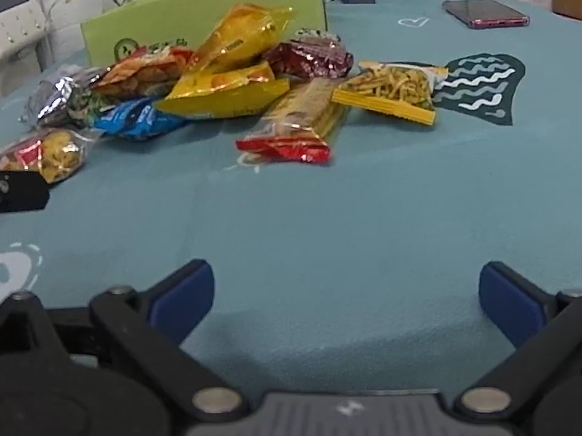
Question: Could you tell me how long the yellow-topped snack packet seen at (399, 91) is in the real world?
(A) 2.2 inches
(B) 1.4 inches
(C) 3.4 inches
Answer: (A)

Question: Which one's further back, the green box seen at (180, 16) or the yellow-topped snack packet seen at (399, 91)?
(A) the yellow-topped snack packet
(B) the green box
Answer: (B)

